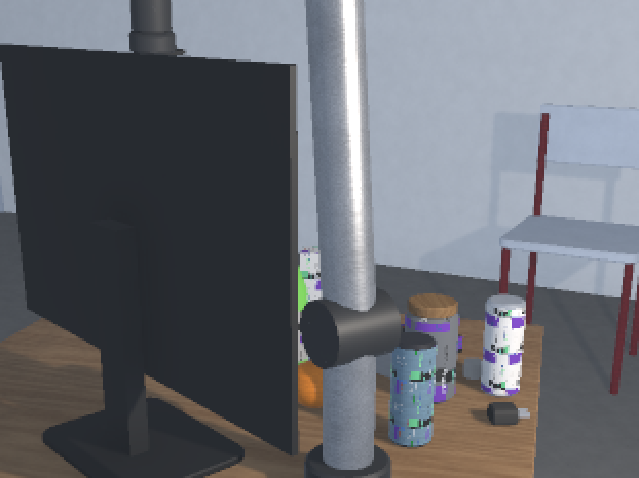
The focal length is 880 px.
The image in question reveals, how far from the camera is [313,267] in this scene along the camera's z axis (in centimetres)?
128.8

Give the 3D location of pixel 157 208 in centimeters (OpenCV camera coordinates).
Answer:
(-16.8, -3.1, 91.7)

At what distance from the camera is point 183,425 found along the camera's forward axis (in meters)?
1.085

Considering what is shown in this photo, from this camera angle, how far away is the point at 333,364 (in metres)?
0.880

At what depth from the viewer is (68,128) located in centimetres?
103.5

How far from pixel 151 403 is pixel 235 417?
31.1 centimetres

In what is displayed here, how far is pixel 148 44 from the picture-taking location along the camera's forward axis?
1.186m

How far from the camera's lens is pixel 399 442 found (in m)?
1.049

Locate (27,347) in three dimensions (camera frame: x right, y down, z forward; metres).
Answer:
(-0.458, 0.171, 1.370)

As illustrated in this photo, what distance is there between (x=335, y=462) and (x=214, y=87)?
0.412 m

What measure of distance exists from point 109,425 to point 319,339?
30.8 cm

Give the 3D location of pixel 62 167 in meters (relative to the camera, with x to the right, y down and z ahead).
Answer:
(-0.308, -0.085, 1.065)

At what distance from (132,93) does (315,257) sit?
448 mm

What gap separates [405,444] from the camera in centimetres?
104.6

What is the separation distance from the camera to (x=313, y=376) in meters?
1.131

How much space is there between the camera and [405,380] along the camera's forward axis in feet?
3.368
